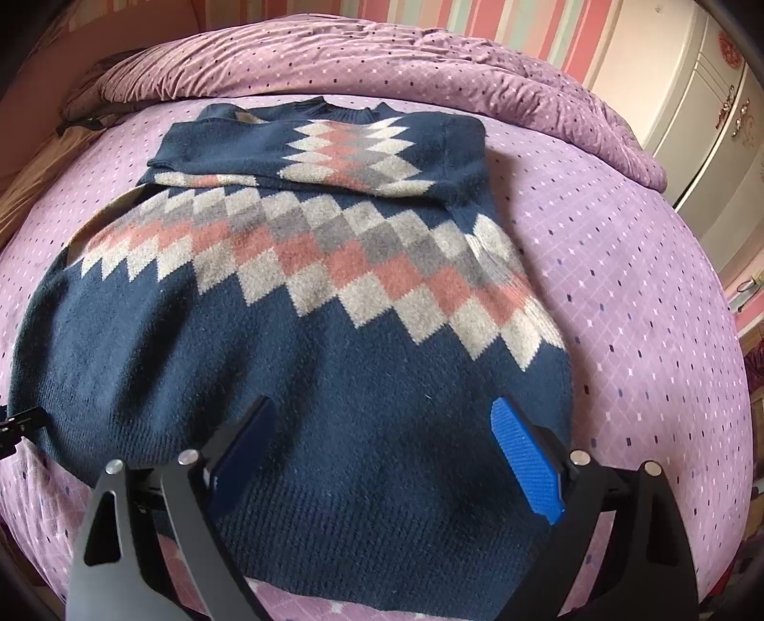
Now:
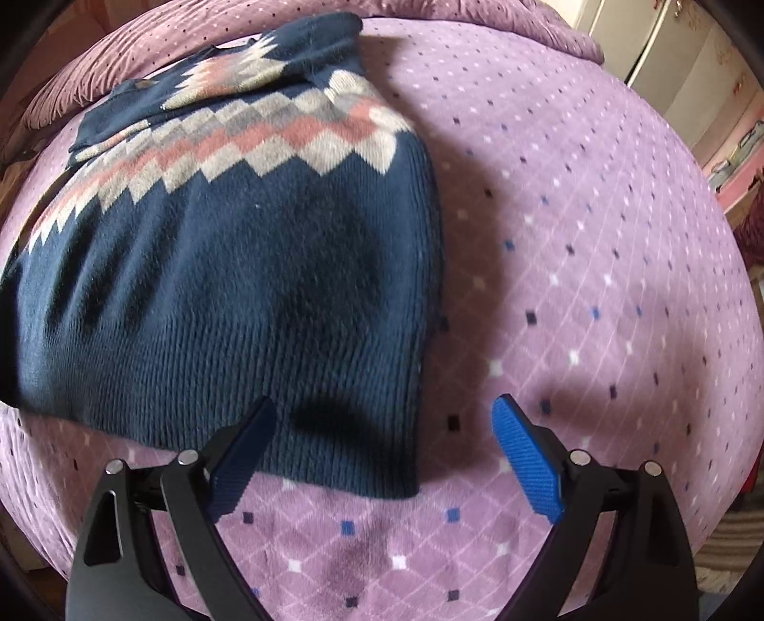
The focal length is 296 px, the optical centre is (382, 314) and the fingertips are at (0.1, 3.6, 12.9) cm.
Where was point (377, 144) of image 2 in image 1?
[520, 332]
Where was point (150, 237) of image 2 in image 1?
[281, 373]
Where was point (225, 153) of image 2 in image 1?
[368, 287]
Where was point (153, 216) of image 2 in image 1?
[281, 342]
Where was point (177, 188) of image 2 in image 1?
[310, 313]
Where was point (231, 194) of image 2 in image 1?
[388, 360]
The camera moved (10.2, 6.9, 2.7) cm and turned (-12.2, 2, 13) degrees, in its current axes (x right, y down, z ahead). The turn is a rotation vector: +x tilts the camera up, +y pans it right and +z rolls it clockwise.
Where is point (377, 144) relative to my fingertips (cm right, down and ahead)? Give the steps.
Match in image 1: (520, 332)
Lens distortion: too large to triangulate
Depth ≈ 19.3 cm
Right of the camera ≈ -0.3 cm
Down from the camera ≈ -12.6 cm
Offset = (right, down, depth) - fingertips = (-0.3, -12.6, 19.3) - (0.1, 3.6, 12.9) = (-0.4, -16.2, 6.4) cm
Between the fingers? no
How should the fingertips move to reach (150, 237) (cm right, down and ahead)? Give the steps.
Match in image 1: (281, 373)
Lens distortion: too large to triangulate
Depth ≈ 15.8 cm
Right of the camera ≈ -16.7 cm
Down from the camera ≈ -5.5 cm
Offset = (right, down, depth) - fingertips = (-16.7, -5.5, 15.8) - (0.1, 3.6, 12.9) = (-16.8, -9.1, 2.9) cm
Between the fingers? no
